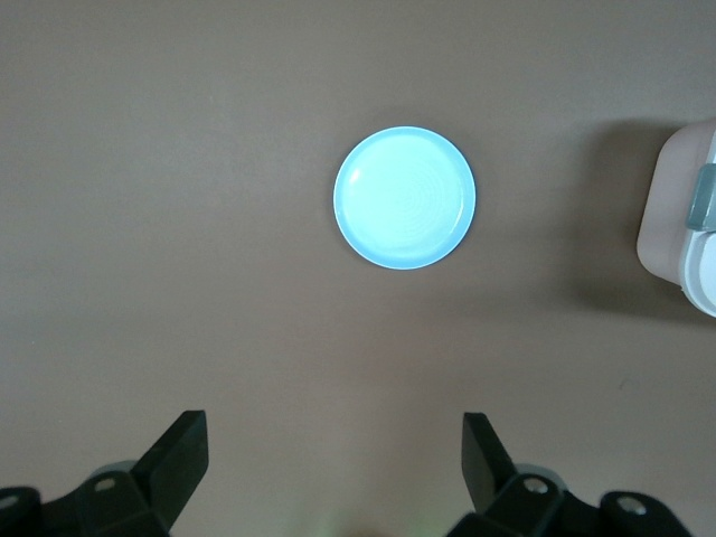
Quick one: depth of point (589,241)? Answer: 585 mm
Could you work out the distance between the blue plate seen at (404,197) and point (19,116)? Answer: 545 mm
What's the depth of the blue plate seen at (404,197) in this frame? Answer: 582 mm
